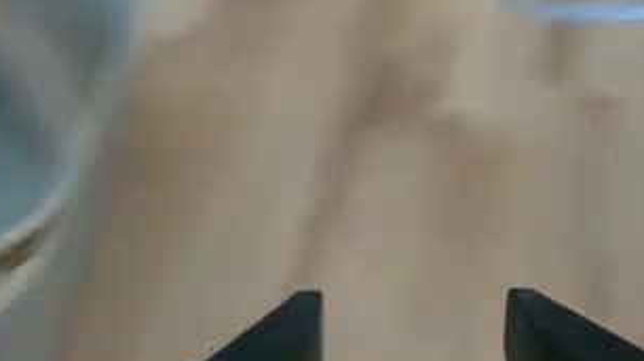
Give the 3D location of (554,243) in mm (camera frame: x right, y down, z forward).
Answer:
(102, 28, 295)

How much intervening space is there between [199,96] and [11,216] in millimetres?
97

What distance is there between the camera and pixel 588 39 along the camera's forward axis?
372 mm

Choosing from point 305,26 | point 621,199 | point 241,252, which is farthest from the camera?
point 305,26

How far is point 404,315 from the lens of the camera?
0.886 ft

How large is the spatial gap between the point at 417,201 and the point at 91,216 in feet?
0.44

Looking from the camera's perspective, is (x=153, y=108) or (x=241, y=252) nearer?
(x=241, y=252)

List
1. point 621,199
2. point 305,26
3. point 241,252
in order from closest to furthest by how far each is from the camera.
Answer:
point 241,252
point 621,199
point 305,26

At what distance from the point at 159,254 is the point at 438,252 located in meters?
0.11

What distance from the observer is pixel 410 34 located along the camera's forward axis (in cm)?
36.1

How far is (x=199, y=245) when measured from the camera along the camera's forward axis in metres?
0.28

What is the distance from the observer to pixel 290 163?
30.6 cm

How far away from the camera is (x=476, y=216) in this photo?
29.9cm

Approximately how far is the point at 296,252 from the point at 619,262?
14.1 centimetres

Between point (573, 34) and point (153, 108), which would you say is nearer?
point (153, 108)

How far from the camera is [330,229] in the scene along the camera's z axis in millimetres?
289

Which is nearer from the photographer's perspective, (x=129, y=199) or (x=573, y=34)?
(x=129, y=199)

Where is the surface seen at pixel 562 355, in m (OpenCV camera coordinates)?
(0.029, 0.021, 0.080)

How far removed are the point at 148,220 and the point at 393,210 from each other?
4.06 inches

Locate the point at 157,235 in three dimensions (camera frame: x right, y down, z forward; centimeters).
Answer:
(-6.6, 2.2, 28.0)

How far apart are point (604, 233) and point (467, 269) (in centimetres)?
6.9

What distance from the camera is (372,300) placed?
0.894 feet

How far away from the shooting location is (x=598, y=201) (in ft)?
1.02
